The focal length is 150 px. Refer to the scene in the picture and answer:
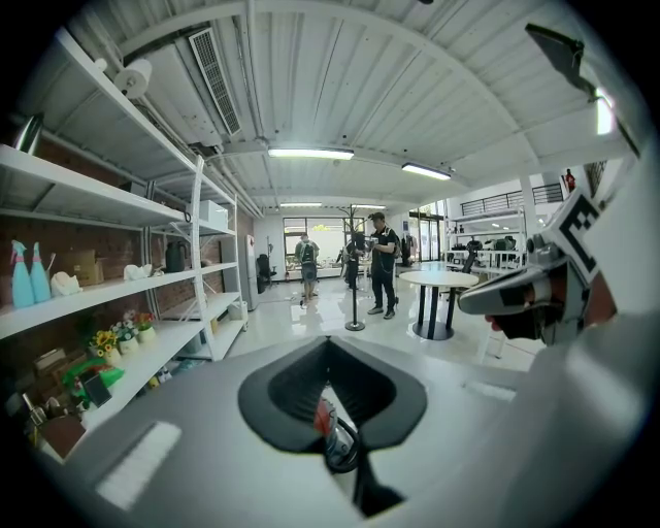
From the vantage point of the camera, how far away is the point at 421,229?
4841 mm

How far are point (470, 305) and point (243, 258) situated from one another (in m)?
2.960

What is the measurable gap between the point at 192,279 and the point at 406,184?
485.4cm

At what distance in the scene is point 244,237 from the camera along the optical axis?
2552 mm

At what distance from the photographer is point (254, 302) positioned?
274.8cm

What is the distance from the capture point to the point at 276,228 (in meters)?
5.029

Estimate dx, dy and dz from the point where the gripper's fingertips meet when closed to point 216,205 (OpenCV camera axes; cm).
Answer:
(-119.0, -69.1, 123.3)

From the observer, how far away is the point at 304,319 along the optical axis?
2408mm

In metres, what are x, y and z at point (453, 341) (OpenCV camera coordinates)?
(1.401, 0.853, 1.399)

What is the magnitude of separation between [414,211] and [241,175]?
16.985ft

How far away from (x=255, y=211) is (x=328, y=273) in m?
3.102

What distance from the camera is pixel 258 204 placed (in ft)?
15.020

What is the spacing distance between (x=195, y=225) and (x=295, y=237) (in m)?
4.252

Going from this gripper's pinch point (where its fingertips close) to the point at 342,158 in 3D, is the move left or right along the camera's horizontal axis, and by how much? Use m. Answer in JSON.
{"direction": "right", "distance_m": 0.171}

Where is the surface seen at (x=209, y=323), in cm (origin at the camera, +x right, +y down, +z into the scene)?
(-98.9, 46.4, 105.5)

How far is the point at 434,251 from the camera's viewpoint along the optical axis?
4952 mm

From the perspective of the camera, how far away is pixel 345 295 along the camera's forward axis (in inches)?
144.19

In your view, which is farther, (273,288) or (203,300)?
(273,288)

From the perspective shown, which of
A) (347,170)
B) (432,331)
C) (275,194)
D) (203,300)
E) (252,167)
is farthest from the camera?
(275,194)

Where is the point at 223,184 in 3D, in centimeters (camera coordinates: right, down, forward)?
(-184.5, -143.9, 219.6)

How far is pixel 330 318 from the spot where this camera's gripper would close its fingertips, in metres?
2.429

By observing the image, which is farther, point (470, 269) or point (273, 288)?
point (273, 288)

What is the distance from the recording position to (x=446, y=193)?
367.5cm

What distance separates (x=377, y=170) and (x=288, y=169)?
6.167ft

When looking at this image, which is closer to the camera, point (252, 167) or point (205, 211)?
point (205, 211)

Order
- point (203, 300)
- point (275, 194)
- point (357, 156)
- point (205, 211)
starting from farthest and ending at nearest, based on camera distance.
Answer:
point (275, 194) → point (357, 156) → point (205, 211) → point (203, 300)

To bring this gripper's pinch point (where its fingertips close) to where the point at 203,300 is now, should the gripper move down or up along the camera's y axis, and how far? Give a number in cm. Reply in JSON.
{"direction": "down", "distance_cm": 21.0}
